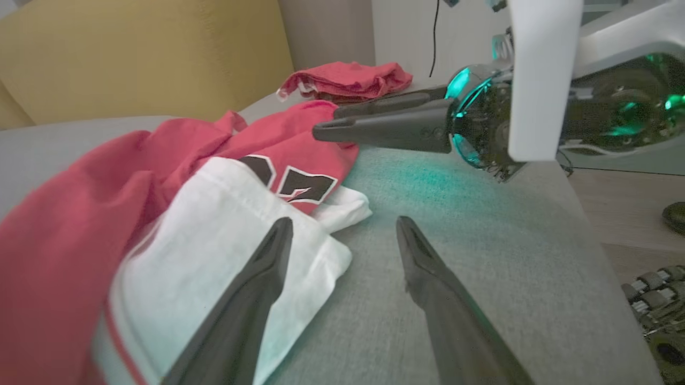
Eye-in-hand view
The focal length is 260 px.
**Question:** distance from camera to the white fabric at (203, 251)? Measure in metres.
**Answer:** 0.133 metres

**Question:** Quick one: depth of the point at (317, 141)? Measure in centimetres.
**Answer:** 22.0 centimetres

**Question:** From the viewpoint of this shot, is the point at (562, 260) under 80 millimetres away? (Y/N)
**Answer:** N

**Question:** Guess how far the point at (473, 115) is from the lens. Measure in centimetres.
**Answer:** 13.1 centimetres

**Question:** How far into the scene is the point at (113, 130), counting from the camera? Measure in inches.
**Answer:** 21.4 inches

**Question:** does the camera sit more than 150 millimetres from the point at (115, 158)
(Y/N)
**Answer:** Y

